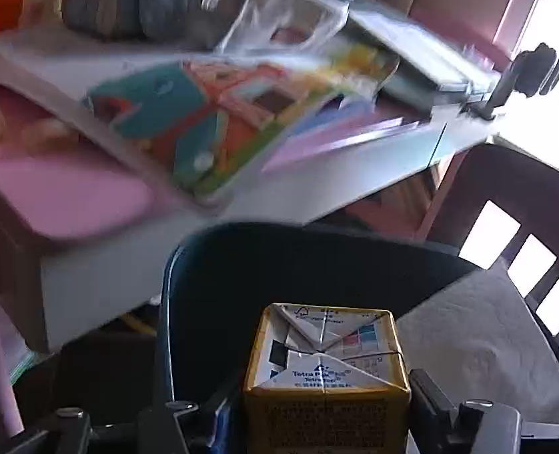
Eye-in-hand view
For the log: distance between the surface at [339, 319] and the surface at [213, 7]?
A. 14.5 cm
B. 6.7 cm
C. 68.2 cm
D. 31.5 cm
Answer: D
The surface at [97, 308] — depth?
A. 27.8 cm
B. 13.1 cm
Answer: A
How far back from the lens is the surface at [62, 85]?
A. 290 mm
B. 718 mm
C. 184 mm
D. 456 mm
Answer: A
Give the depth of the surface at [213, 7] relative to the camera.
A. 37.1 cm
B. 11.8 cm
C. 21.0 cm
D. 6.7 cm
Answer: A
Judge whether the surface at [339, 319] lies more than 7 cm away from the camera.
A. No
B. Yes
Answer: B
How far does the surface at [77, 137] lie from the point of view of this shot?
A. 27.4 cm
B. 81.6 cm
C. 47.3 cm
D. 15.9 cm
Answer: A
